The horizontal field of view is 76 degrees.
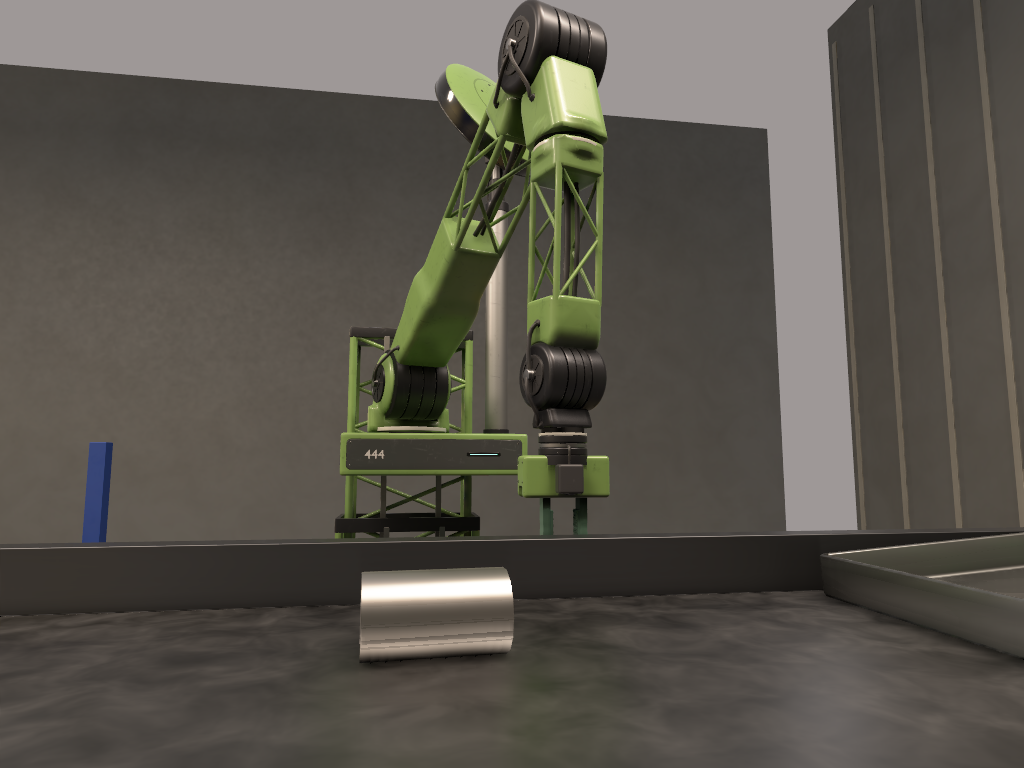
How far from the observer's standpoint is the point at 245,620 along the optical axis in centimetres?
66.7

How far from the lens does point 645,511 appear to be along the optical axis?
18.147ft

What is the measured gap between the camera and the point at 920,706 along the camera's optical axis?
0.433 metres

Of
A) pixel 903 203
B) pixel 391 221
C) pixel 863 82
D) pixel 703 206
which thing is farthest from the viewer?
pixel 703 206

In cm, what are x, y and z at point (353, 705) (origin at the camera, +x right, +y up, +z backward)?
(-10.5, -21.2, -43.4)

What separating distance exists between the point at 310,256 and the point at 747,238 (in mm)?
3845

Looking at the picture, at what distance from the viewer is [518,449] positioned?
1267 mm

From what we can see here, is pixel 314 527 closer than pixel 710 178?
Yes

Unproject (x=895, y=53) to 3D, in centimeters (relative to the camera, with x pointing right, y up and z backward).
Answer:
(236.9, 204.1, -405.8)

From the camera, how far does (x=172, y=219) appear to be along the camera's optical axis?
17.108 ft

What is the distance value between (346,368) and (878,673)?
16.610 feet

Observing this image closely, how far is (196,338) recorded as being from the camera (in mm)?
5137

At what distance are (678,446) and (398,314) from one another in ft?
8.601

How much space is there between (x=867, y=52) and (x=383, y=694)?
16.870 ft

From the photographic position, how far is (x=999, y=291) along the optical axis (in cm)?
329.9

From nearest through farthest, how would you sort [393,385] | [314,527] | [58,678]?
[58,678]
[393,385]
[314,527]

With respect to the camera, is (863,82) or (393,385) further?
(863,82)

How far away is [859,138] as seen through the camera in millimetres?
4372

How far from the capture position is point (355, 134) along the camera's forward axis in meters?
5.526

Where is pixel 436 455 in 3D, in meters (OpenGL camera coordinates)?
(-0.143, -0.135, -1.242)

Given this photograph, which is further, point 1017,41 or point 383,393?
point 1017,41

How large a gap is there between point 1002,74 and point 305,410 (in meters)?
4.856

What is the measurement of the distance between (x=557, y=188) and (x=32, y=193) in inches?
228.36
